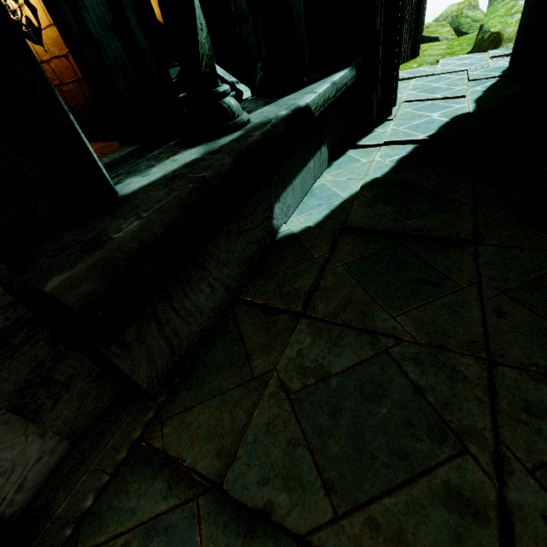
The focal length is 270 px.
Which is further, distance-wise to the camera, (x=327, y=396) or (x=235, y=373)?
(x=235, y=373)

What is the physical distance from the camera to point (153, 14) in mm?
8828

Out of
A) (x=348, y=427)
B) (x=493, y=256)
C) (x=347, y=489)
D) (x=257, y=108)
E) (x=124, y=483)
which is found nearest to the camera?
(x=347, y=489)

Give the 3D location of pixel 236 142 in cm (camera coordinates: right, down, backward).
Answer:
(-19, -68, -141)

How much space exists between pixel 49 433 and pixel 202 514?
601mm

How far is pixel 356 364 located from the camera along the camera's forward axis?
1157 millimetres

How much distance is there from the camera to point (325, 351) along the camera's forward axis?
1230 mm

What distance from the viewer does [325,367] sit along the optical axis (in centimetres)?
117

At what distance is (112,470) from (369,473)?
94cm

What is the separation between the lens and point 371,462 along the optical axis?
2.95ft

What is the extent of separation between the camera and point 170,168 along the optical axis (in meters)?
1.29

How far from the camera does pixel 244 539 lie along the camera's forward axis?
0.87 meters

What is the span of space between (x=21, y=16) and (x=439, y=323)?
7593 mm

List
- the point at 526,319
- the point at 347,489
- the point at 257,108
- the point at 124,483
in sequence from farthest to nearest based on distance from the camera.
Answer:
the point at 257,108, the point at 526,319, the point at 124,483, the point at 347,489

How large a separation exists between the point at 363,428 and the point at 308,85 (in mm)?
2464

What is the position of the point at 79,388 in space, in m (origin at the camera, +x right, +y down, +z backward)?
(-0.72, 0.43, -1.02)

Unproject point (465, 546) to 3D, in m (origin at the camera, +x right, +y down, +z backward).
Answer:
(0.51, 0.73, -0.73)

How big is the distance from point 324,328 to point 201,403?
2.13 ft

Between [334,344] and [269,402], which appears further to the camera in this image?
[334,344]

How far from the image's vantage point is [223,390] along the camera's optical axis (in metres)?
1.22

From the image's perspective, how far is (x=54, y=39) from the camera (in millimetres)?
4832

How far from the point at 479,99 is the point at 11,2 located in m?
7.61

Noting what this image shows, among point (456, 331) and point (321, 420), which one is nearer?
point (321, 420)
